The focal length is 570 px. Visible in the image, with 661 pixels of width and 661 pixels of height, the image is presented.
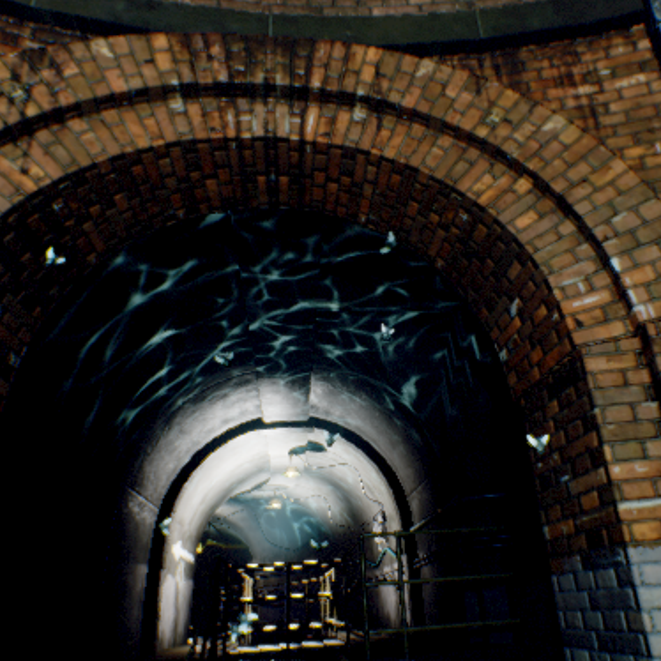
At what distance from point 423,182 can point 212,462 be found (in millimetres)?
9141

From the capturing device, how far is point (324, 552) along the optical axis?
17.3m

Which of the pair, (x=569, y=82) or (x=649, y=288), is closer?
(x=649, y=288)

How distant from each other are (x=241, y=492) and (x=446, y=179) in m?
15.0

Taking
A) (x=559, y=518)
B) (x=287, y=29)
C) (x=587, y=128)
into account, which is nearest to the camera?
(x=559, y=518)

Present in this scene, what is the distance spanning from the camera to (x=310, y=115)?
3.69 m

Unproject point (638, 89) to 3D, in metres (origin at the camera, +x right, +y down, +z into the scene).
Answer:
(1.93, -1.49, 3.46)

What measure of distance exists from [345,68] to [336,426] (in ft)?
25.5

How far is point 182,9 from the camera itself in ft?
12.6

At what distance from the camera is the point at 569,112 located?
11.5 feet

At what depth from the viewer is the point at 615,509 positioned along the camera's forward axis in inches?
100

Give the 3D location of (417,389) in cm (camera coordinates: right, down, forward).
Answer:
(124, 84, 772)

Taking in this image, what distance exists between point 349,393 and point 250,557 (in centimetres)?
2373

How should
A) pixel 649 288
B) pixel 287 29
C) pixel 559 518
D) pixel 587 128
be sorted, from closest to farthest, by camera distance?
pixel 649 288
pixel 559 518
pixel 587 128
pixel 287 29

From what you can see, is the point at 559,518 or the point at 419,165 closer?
the point at 559,518

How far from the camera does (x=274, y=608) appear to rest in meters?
18.3

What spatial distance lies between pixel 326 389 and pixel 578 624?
21.8 feet

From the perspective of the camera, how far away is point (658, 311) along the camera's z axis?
2704 millimetres

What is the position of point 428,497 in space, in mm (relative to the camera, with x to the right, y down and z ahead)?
(1565, 2638, 8644)

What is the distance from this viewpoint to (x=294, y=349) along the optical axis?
7717mm

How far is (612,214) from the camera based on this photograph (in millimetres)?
2989

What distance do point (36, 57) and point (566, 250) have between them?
3151 millimetres

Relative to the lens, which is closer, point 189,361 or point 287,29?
point 287,29
